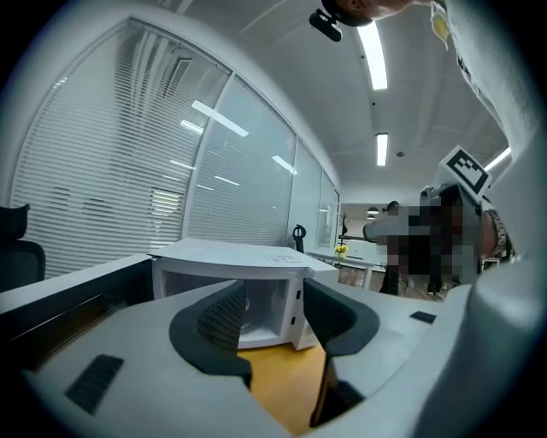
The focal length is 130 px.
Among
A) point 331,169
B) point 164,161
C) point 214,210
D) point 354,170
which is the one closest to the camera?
point 164,161

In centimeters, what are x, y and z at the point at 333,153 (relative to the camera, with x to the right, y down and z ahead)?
(177.6, -191.6, 342.0)

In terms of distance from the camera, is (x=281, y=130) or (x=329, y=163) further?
(x=329, y=163)

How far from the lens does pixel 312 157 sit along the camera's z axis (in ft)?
7.340

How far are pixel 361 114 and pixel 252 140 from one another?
2803mm

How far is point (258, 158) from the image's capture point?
1.171 meters

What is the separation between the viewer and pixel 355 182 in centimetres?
426.3

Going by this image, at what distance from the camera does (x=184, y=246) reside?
0.340 m

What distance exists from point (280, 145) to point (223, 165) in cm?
86.0

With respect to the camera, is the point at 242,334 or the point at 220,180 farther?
the point at 220,180

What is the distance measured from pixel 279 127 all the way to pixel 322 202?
183.3cm

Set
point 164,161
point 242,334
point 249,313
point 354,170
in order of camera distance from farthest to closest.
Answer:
point 354,170, point 164,161, point 249,313, point 242,334

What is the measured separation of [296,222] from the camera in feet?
5.914

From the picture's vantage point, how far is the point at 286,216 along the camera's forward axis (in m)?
1.593

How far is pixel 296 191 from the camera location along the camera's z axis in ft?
5.799

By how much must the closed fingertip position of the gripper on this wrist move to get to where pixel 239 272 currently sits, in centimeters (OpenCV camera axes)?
(-8.4, 6.8, 15.5)

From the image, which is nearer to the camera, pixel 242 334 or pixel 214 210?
pixel 242 334

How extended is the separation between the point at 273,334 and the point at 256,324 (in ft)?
0.202

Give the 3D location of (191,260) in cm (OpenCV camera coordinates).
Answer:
(-17.5, 9.1, 23.6)

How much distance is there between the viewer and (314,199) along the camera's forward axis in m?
2.326

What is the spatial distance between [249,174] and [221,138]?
380 mm

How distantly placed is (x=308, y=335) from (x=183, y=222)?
834 millimetres

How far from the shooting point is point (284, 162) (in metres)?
1.506

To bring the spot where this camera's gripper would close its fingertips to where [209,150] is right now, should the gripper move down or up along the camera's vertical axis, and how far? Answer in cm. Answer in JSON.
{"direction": "up", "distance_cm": 52.4}

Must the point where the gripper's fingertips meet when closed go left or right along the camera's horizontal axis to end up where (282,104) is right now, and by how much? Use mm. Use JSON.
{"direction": "right", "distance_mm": 104}

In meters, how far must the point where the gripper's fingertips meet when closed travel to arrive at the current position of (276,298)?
0.307

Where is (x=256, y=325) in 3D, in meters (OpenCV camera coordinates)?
(-0.054, 0.332, 0.325)
